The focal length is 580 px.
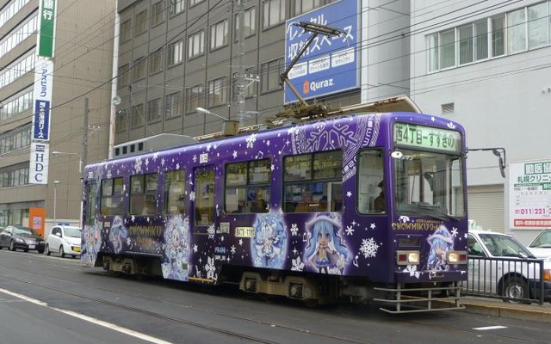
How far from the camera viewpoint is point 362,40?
2934 cm

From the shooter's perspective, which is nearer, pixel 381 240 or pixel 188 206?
pixel 381 240

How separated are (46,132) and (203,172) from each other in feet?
142

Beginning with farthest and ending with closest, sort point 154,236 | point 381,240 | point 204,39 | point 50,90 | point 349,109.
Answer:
point 50,90, point 204,39, point 154,236, point 349,109, point 381,240

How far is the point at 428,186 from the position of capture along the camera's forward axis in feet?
32.4

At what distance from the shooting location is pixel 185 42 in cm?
4491

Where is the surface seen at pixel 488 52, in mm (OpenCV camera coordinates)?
(8878, -5004, 24031)

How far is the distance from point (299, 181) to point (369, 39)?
20258 mm

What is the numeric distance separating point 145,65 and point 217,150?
39969mm

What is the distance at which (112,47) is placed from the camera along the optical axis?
184ft

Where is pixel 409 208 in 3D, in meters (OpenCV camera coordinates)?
(2.20, 0.60, 9.48)

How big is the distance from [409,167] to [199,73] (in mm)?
34692

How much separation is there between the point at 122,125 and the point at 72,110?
19.1 feet

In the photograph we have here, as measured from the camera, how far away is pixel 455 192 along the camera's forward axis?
1025cm

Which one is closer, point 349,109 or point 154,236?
point 349,109

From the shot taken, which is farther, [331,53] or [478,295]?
[331,53]

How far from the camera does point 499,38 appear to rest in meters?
23.7

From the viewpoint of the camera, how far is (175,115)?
45.2m

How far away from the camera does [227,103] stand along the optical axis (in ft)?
126

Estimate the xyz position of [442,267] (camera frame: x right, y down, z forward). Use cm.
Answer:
(281, 162, 973)

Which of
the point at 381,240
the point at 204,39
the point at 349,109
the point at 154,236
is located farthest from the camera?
the point at 204,39

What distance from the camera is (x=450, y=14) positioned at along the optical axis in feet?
83.6

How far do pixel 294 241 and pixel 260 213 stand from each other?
1.09m
